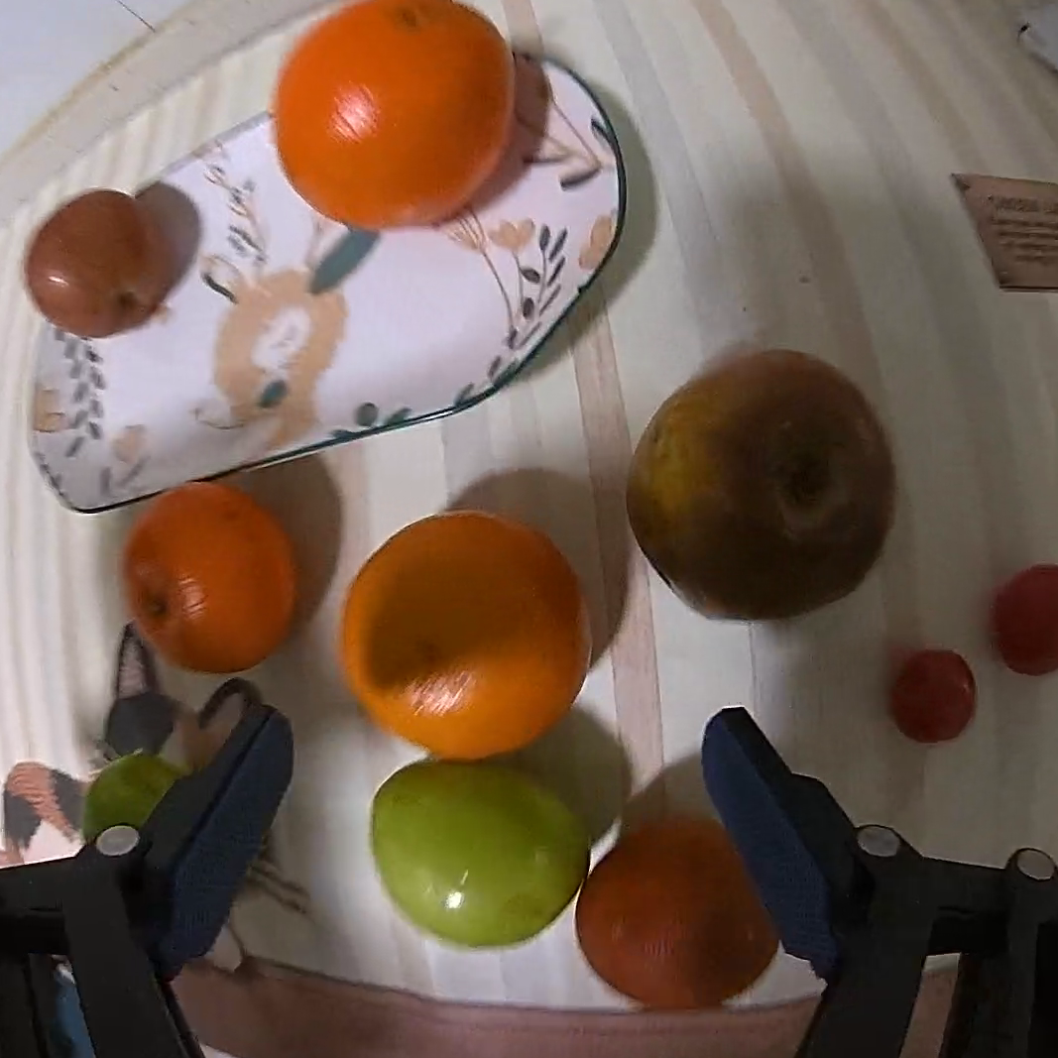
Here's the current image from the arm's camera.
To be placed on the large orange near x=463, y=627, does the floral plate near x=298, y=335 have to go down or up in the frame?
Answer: Down
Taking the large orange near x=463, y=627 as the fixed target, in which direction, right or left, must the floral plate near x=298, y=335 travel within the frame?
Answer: Right
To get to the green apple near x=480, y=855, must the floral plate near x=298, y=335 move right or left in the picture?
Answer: Right
